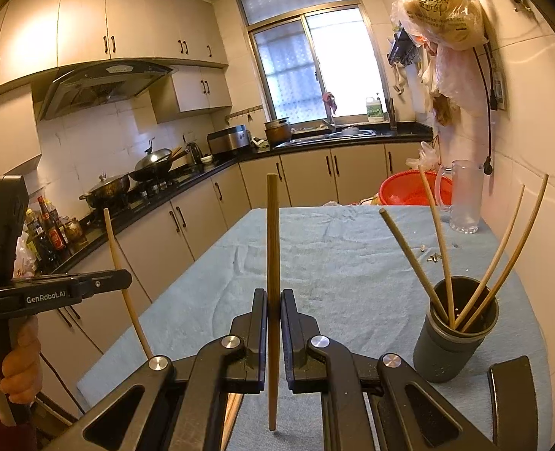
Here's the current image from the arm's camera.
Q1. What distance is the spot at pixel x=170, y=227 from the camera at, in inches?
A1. 46.1 inches.

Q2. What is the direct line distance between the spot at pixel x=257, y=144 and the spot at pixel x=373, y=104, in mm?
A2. 1109 millimeters.

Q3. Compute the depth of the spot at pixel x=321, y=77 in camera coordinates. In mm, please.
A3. 1786 millimeters.

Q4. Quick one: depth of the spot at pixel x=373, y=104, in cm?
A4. 168.0 centimeters.

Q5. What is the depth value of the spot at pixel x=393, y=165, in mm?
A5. 1353 millimeters.

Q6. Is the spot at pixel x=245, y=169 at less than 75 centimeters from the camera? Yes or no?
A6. No.

